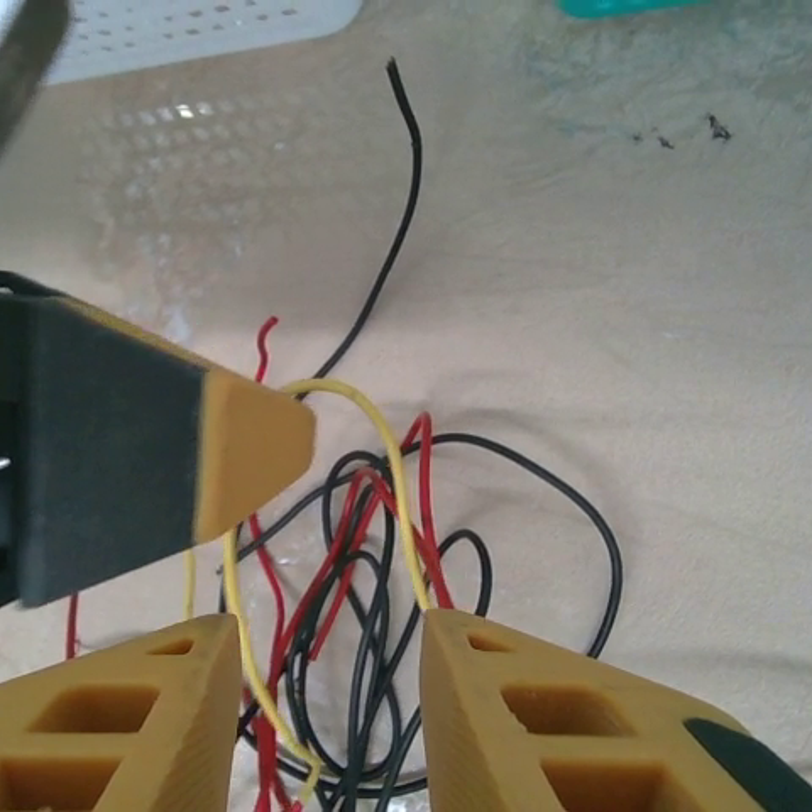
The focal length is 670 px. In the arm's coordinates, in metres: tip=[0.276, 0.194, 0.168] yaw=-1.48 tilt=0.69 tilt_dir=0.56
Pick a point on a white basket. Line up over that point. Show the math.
White basket: pixel (119, 34)
Where the gripper would land: (485, 552)
Gap right in the image ≈ -0.131 m
Gap up in the image ≈ 0.203 m
Image right, in the arm's axes = (cos(yaw), sin(yaw)) = (cos(-1.48), sin(-1.48)) = (0.091, -0.996)
Image up, in the arm's axes = (-sin(yaw), cos(yaw)) = (0.996, 0.091)
Move = gap right × image right + gap up × image up = -0.131 × (0.091, -0.996) + 0.203 × (0.996, 0.091) = (0.190, 0.149) m
New position = tip + move = (0.276, 0.194) + (0.190, 0.149) = (0.466, 0.343) m
Distance to move = √(0.190² + 0.149²) = 0.241 m
Lined up before moving (within 0.02 m)? 0.241 ≥ 0.02, so no
